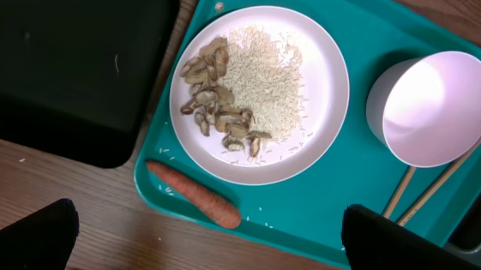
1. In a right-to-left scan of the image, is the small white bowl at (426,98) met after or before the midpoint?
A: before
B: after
A
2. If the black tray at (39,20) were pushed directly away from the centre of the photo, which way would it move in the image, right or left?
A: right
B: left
B
